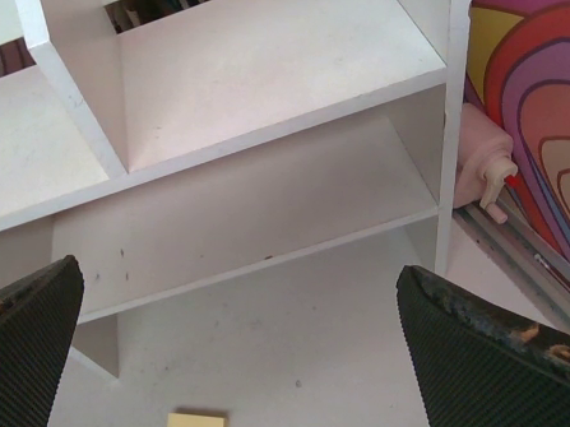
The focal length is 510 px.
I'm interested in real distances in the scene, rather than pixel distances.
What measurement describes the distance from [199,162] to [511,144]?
1.070 feet

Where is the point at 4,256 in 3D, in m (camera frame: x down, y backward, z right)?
(0.031, -0.349, -0.203)

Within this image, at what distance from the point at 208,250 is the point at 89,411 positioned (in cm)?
21.4

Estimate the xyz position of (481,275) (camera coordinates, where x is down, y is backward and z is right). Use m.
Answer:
(0.056, -0.467, 0.175)

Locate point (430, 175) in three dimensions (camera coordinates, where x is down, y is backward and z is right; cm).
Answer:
(-2.7, -36.8, 10.3)

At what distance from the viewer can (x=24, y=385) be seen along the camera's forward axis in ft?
0.353

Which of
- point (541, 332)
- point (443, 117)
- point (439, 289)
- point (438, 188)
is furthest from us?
point (438, 188)

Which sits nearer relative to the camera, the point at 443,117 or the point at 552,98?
the point at 443,117

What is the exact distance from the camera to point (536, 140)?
0.453 m

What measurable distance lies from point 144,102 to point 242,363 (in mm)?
261

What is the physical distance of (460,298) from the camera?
116mm

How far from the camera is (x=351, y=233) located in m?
0.377

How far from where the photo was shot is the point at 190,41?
13.28 inches

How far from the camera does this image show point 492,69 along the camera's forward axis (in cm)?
45.5

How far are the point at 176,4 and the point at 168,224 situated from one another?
0.694ft

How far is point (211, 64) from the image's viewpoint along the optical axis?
31.8 cm

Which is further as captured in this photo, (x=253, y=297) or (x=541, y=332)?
(x=253, y=297)

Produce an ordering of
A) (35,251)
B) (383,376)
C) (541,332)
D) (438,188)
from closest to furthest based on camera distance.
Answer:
(541,332) → (438,188) → (35,251) → (383,376)

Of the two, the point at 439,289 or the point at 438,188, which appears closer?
the point at 439,289

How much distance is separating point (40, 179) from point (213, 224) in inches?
5.79

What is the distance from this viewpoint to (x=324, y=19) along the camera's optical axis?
0.318m

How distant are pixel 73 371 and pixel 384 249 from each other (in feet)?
1.092

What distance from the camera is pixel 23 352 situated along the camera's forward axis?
0.107 meters
